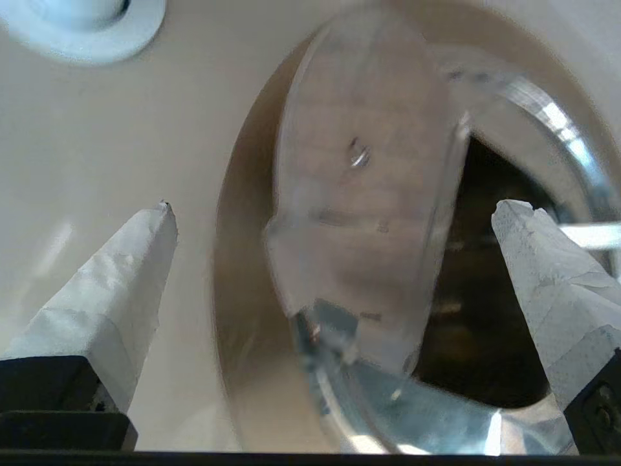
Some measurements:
Q1. I need to know if the raised lid located at (363, 193) is closer than 30cm to the camera. Yes or no?
A1. yes

Q2. The spot at pixel (506, 425) vs the spot at pixel (89, 39), which is nearer the lens?
A2. the spot at pixel (89, 39)

Q3. Is the spot at pixel (340, 93) nearer to the camera than the spot at pixel (462, 388), or the other way round?
A3. the spot at pixel (340, 93)

Q4. What's the camera depth reading for the spot at pixel (209, 319)? No need to be exact.
A4. about 16cm

Q5. Tell me how far it is between the raised lid located at (363, 193) and the spot at pixel (340, 93). No need to be exact.
A5. about 4cm

